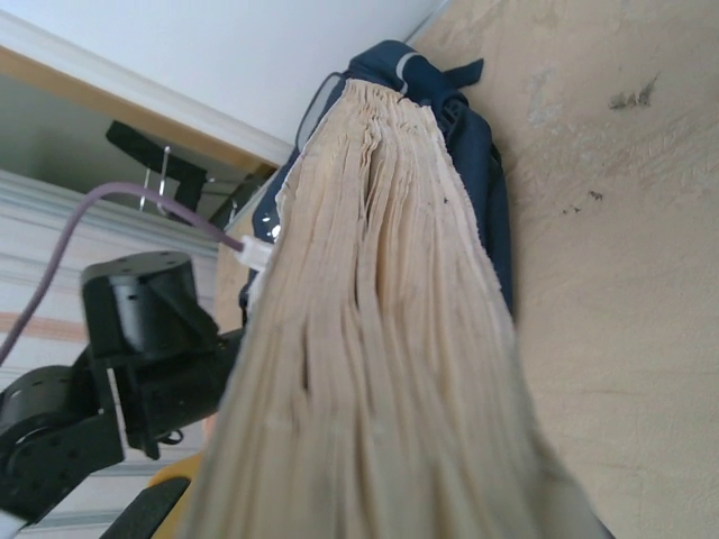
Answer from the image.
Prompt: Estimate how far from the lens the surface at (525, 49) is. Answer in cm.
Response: 40.3 cm.

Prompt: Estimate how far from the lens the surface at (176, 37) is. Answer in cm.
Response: 61.5 cm.

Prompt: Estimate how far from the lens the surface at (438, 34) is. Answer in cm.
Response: 51.2 cm.

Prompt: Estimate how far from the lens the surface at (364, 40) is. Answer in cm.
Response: 64.4 cm.

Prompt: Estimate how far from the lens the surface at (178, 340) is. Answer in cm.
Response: 27.0 cm.

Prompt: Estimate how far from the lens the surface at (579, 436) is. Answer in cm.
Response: 29.1 cm.

